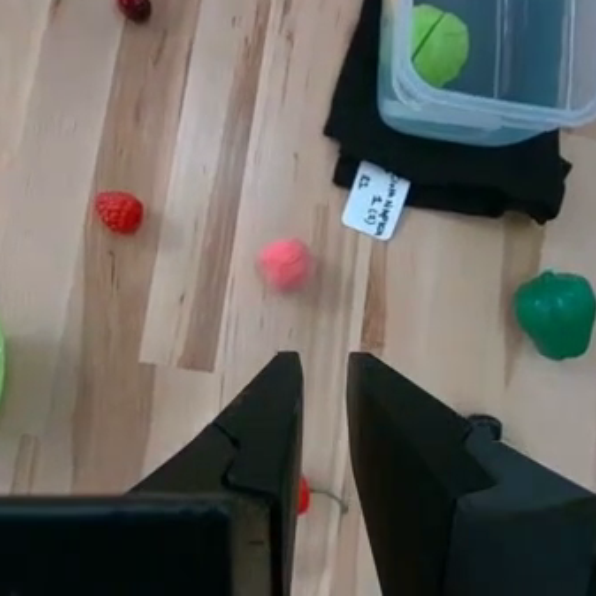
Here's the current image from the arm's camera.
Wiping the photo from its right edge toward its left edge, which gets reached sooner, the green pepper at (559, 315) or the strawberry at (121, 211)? The green pepper.
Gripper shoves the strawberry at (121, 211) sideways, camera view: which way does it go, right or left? Left.
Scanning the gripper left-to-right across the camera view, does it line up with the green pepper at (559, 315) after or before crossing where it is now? After.
